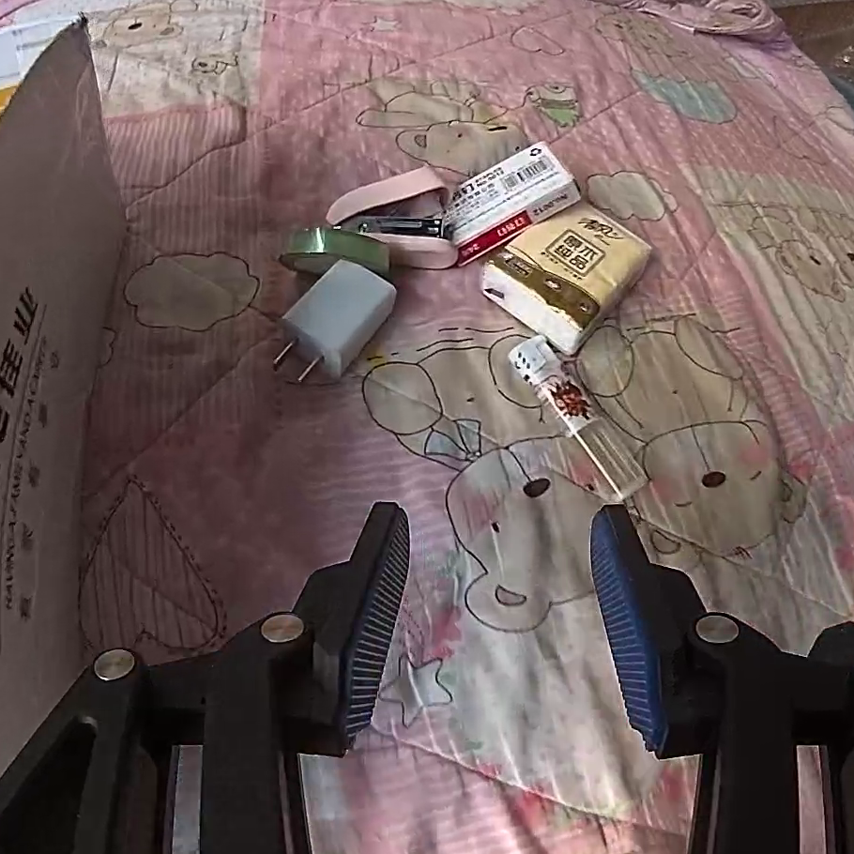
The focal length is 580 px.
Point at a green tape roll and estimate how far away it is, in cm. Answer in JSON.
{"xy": [335, 248], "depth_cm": 22.1}
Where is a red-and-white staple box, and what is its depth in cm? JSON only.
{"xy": [513, 199], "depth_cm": 26.7}
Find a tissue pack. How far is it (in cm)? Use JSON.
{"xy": [565, 279], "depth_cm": 25.9}
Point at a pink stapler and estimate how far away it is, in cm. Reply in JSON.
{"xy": [396, 222], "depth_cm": 25.5}
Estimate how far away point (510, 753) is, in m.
0.172
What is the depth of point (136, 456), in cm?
19.1
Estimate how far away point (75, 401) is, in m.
0.176
